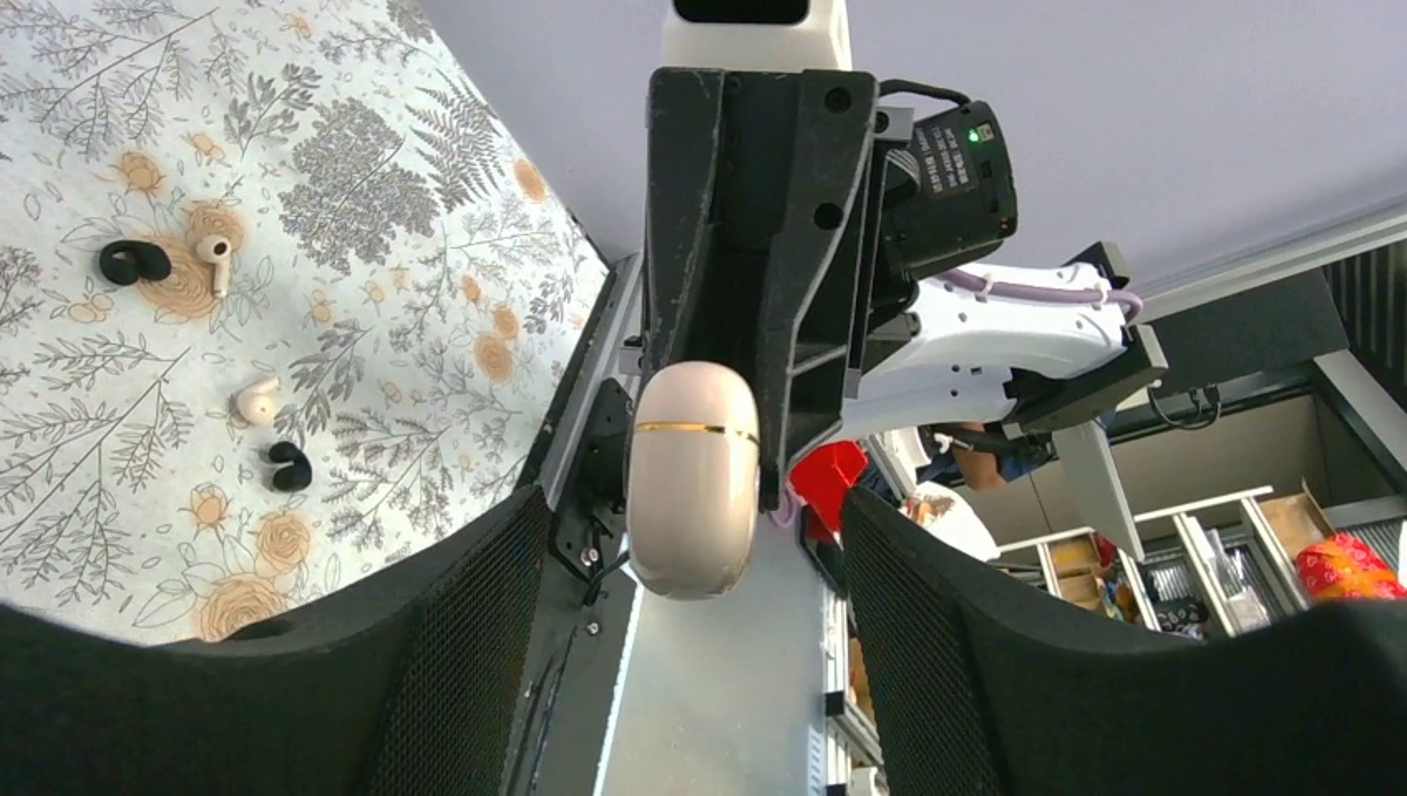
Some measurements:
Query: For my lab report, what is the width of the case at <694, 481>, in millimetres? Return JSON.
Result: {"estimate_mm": 26}
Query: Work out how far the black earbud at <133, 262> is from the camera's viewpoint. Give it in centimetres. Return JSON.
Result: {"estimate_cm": 33.2}
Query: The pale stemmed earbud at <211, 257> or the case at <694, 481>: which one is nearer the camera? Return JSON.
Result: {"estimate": "case"}
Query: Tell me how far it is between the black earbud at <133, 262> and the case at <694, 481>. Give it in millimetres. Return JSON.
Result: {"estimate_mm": 342}
